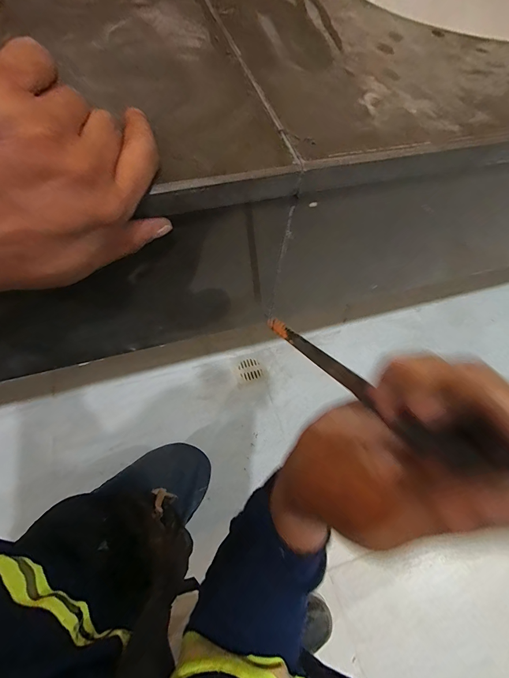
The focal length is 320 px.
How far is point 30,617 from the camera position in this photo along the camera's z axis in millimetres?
270

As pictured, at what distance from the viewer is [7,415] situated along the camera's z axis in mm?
897

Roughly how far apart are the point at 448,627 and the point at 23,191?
1.072 m

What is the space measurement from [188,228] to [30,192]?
4.03 inches

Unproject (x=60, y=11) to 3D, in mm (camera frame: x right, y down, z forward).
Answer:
(-171, -289, 285)

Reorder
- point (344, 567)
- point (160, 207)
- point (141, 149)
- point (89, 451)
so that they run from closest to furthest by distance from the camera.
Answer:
point (141, 149), point (160, 207), point (344, 567), point (89, 451)

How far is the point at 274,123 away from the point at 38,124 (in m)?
0.150

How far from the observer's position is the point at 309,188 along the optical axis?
0.218 metres

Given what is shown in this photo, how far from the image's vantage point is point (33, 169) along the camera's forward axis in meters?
0.130

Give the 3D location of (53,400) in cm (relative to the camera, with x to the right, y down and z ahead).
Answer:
(-57.6, 17.8, 92.9)

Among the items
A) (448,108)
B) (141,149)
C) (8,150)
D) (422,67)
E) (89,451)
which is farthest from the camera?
(89,451)

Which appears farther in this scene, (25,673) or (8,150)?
(25,673)

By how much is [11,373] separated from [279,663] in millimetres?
348

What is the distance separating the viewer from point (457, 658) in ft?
2.339

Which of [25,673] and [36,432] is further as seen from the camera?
[36,432]

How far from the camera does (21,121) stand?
0.122 metres

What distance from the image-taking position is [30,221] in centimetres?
14.1

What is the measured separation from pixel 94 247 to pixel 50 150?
46 mm

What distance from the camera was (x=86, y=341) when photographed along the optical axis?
308 millimetres

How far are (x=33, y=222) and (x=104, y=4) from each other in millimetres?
300

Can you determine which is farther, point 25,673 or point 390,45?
point 390,45

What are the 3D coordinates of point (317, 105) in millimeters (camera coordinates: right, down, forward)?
(46, -171, 237)

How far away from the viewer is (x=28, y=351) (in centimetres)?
29.3
